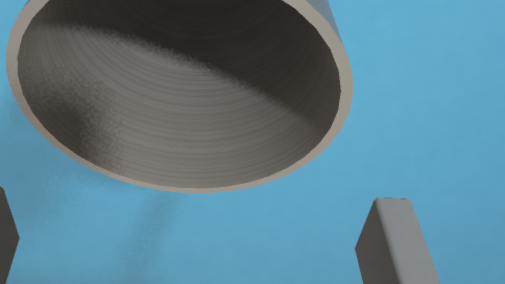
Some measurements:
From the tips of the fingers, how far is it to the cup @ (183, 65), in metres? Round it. 0.10
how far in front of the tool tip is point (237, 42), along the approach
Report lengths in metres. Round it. 0.10
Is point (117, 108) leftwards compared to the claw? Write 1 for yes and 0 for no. 1
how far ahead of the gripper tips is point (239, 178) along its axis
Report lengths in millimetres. 49
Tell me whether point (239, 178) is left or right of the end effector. right
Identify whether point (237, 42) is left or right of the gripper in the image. right
